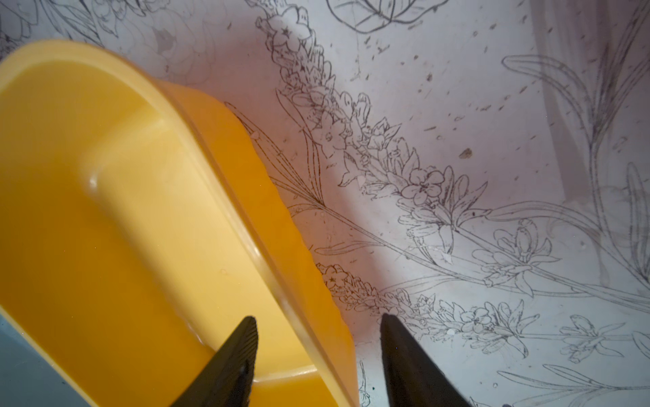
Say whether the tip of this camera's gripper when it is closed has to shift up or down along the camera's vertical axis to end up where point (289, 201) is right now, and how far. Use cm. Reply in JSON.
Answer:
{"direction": "up", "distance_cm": 4.9}

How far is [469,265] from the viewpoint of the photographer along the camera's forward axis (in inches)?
5.74

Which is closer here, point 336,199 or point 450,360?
point 336,199

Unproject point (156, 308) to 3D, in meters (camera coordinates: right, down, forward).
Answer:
(-0.126, 0.079, 0.177)

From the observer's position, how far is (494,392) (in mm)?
178

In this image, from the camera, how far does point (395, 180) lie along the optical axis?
0.134 m

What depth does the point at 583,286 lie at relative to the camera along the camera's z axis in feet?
0.458

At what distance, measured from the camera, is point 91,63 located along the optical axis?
0.071 meters

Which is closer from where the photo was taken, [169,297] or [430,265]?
[430,265]

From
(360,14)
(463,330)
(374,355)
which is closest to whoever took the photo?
(360,14)

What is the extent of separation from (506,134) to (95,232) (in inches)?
10.17

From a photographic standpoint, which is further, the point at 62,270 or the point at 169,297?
the point at 169,297

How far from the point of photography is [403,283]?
0.515 ft

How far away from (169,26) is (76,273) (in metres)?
0.152

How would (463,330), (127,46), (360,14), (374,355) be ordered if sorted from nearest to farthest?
1. (360,14)
2. (127,46)
3. (463,330)
4. (374,355)

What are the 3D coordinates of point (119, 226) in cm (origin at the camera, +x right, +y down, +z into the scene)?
(-14.4, 1.8, 16.4)

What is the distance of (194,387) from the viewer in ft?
0.201

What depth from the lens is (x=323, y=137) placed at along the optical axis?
0.132m

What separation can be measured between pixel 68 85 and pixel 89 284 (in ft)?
0.407

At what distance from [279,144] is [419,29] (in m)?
0.089

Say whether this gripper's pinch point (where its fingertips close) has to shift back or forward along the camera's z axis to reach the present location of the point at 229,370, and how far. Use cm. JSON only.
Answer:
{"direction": "back", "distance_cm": 2.7}

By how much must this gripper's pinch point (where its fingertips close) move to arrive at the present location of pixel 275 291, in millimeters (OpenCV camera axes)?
(-17, -19, -11)

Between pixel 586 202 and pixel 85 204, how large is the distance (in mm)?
302

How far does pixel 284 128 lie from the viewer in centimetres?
13.3

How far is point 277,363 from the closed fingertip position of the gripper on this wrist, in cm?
13.2

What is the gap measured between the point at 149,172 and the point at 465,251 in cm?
20.5

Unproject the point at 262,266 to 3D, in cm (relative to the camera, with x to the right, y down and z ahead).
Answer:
(-2.0, 2.2, 8.2)
